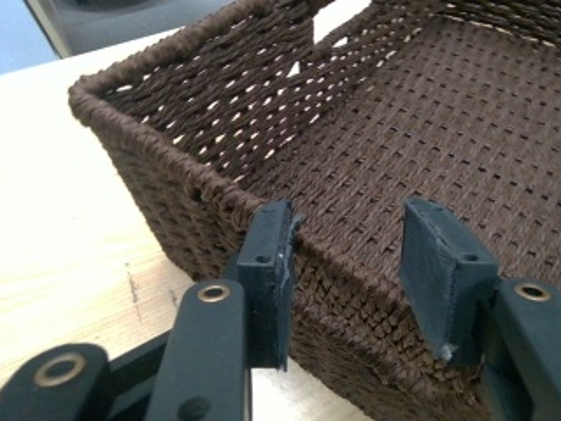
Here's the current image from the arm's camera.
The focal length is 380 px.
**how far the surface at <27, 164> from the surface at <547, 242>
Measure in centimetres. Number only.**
37

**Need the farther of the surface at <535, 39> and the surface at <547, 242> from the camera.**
surface at <535, 39>

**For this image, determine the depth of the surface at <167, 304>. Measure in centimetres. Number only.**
23

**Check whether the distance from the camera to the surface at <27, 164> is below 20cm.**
no

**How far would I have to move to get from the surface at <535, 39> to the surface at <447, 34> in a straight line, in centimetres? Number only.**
8

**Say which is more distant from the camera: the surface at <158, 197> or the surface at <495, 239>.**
surface at <495, 239>

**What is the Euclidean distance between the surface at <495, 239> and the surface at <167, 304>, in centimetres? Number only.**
20

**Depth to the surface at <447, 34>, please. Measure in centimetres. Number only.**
36

